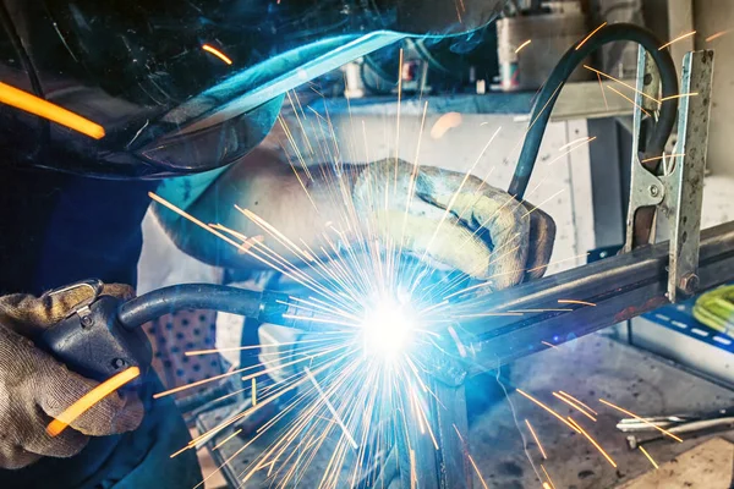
### From the viewpoint of this shot, is the point at (207, 247) under 240 centimetres away? True or false?
true

### Check whether the distance from the camera to the welding torch at (122, 334) is below 90 centimetres. True or false?
true

### Work out how far the welding glove at (456, 220) is from the welding torch at (122, 334). Roughly is fine.
30 centimetres

